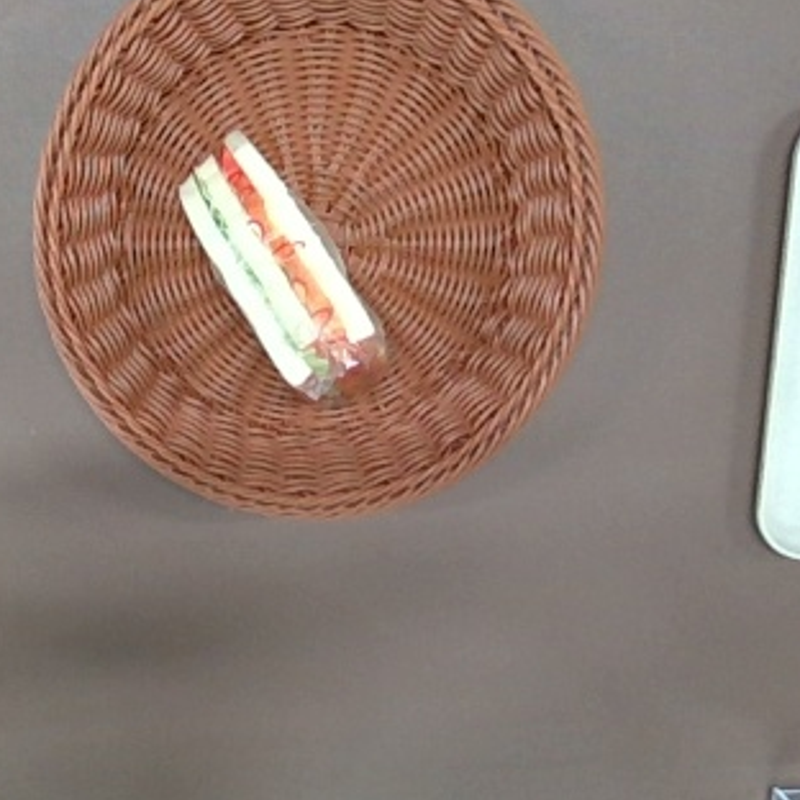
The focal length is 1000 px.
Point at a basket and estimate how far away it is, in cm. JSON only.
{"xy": [460, 396], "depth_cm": 56.4}
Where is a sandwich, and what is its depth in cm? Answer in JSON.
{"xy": [283, 265], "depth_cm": 47.8}
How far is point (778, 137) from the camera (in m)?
0.544
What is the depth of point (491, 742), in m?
0.662
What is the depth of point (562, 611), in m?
0.633
